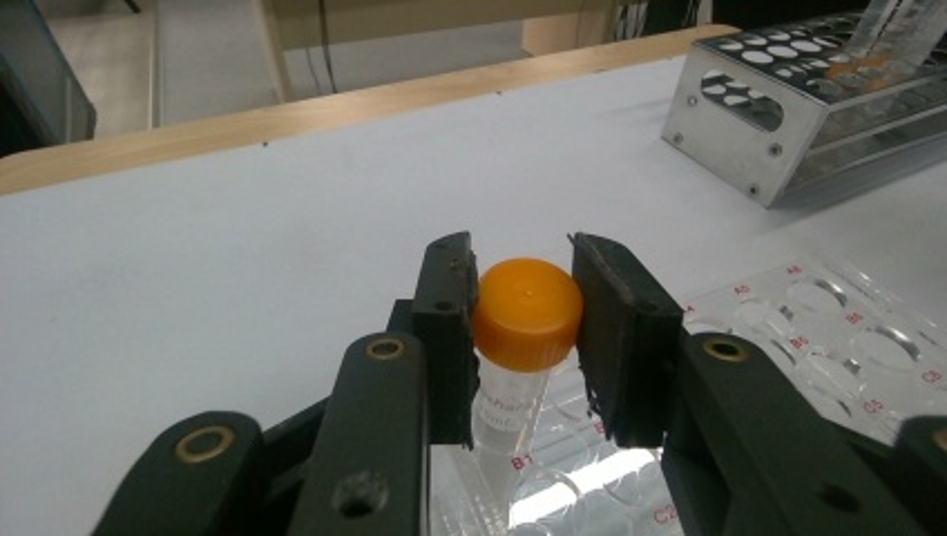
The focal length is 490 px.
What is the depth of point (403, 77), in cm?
211.0
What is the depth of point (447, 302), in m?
0.081
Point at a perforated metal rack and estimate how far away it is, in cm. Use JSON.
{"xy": [787, 115], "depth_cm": 28.3}
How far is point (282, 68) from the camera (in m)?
1.436
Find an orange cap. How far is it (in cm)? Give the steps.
Pixel: (528, 311)
Edges: (478, 303), (578, 327)
Apparent size = sqrt((578 - 478)^2 + (327 - 303)^2) = 103 px
True size: about 2.0 cm
Distance from the camera = focal length * true size / apparent size = 490 * 2.0 / 103 = 9.5 cm
